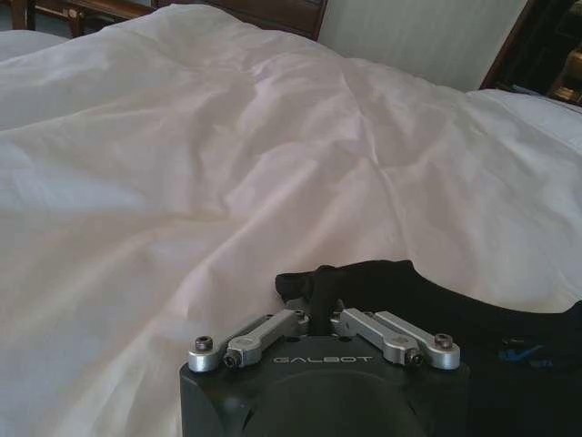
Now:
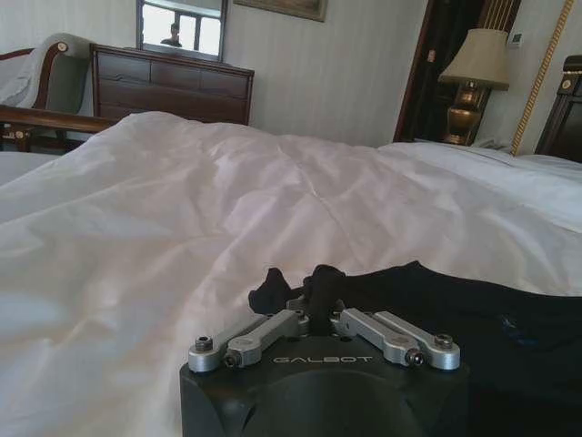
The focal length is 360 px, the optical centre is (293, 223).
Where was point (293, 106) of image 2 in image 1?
[374, 21]
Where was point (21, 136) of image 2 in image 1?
[74, 15]
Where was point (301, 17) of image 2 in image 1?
out of view
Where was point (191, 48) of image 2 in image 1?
out of view
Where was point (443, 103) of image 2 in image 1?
[562, 42]
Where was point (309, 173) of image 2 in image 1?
[374, 123]
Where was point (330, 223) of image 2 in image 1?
[388, 225]
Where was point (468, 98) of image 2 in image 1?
out of view
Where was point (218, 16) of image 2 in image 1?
out of view
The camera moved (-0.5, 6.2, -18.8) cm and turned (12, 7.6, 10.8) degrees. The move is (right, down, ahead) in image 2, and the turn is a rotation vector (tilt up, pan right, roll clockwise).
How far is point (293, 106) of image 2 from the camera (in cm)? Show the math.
In image 1: (374, 21)
Lens distortion: small
With the camera's turn undone = (374, 21) rotated by (-12, -7.6, -10.8) degrees = (292, 107)
Disparity in x = 292 - 293 = -1 px, too small to triangulate
Depth ≈ 343.7 cm
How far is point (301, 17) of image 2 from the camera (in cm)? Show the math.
In image 1: out of view, so can't triangulate
Depth ≈ 315.7 cm
